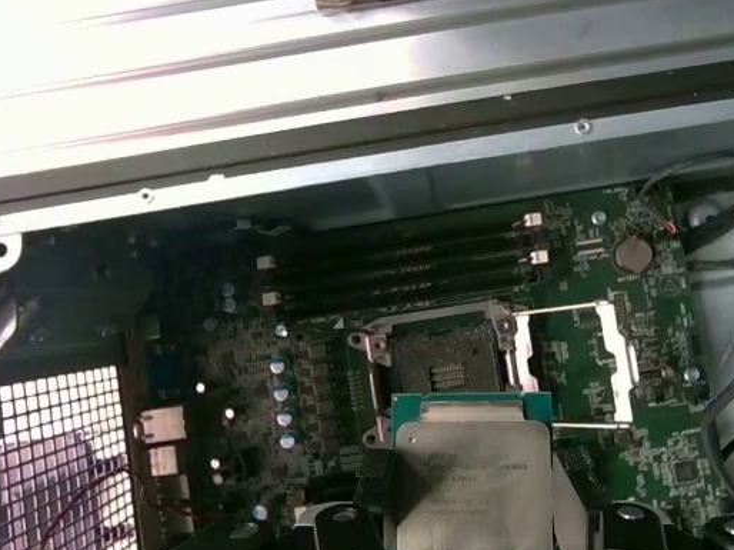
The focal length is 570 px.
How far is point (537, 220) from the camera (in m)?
0.305
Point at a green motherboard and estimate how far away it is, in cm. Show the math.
Pixel: (282, 320)
Opposite edges: (186, 404), (698, 355)
Span in pixels = √((698 − 186)² + (404 − 355)²) = 514 px
Actual span ≈ 28.1 cm
Distance = focal length × actual span ÷ span in pixels = 570 × 28.1 ÷ 514 = 31.2 cm
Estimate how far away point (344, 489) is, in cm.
30.7
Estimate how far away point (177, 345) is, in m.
0.321
